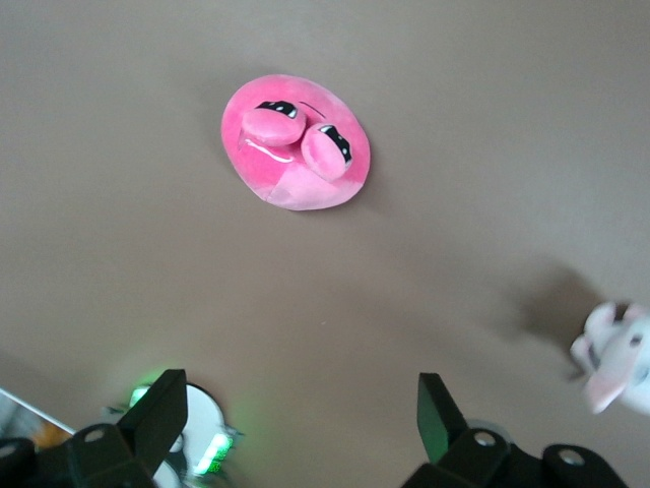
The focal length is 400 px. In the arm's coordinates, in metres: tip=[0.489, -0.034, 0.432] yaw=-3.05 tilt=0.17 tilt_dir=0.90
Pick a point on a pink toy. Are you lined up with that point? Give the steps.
Pink toy: pixel (297, 146)
Spot straight below the gripper: (355, 229)
Error right in the image ≈ -0.052 m
Error up in the image ≈ 0.113 m
Image right, in the arm's axes = (cos(yaw), sin(yaw)) = (cos(-3.05), sin(-3.05)) = (-0.996, -0.091)
Image up, in the arm's axes = (-sin(yaw), cos(yaw)) = (0.091, -0.996)
Move = error right · image right + error up · image up = -0.052 · (-0.996, -0.091) + 0.113 · (0.091, -0.996) = (0.062, -0.108) m
New position = tip + move = (0.489, -0.034) + (0.062, -0.108) = (0.551, -0.142) m
Length of the move = √(0.062² + (-0.108)²) = 0.125 m
Lined up (within 0.02 m)? 0.125 ≥ 0.02, so no
